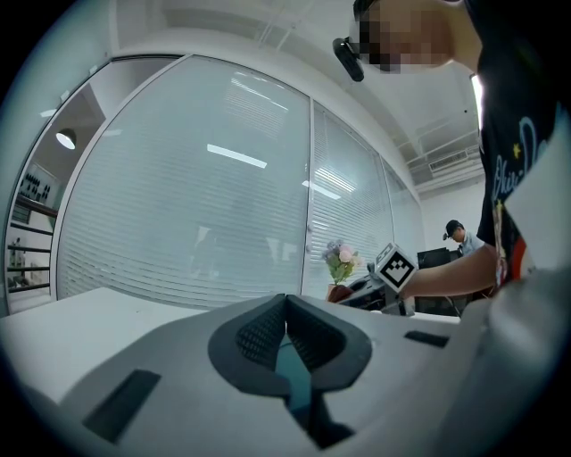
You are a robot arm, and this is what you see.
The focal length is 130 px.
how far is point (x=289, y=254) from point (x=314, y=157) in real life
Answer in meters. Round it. Approx. 0.59m.
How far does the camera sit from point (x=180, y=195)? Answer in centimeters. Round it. Approx. 41cm.
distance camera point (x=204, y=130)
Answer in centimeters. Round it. Approx. 47cm.
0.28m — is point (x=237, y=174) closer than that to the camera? No.
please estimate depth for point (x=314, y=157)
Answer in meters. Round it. Approx. 0.75m.
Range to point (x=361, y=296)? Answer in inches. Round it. Approx. 10in.
